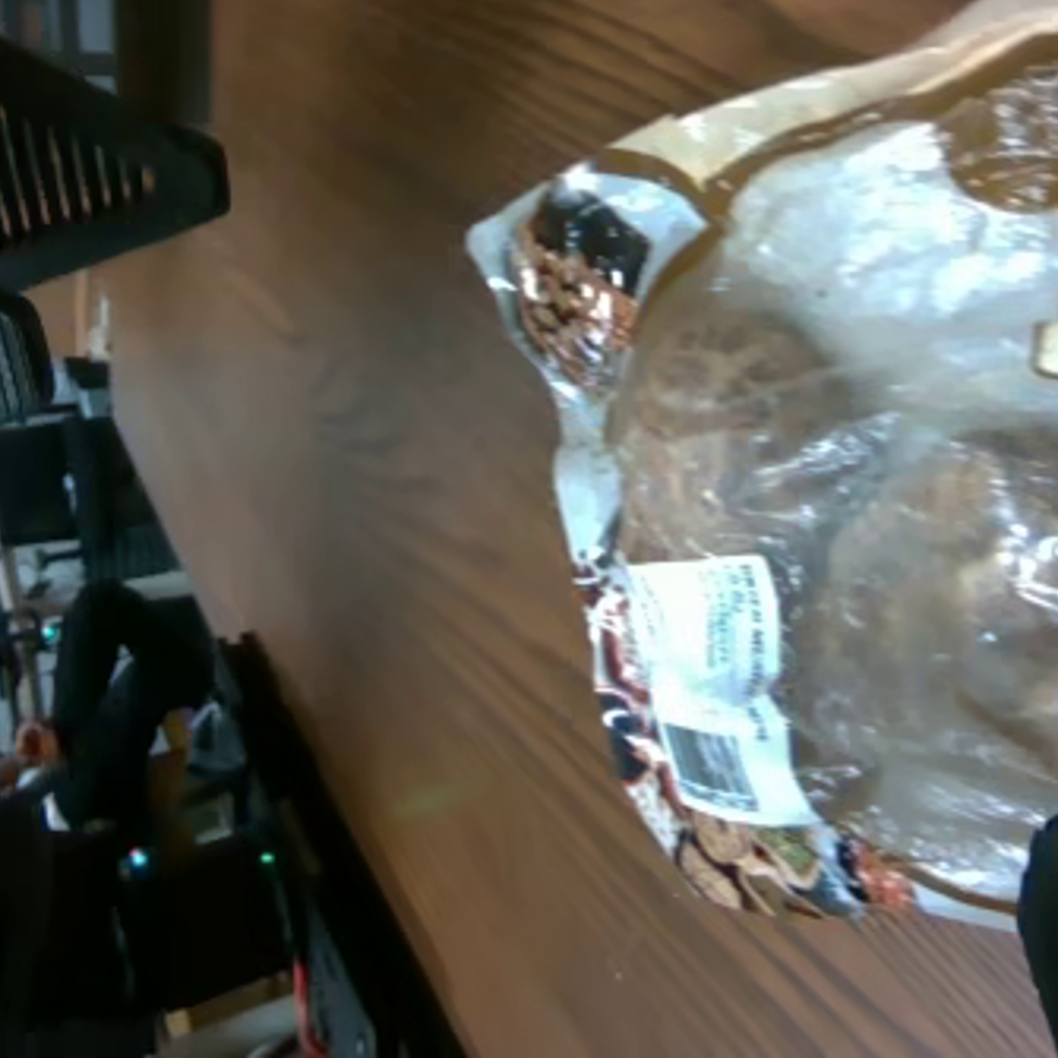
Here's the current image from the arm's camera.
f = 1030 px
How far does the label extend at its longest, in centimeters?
4.7 centimeters
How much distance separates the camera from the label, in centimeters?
17.9 centimeters
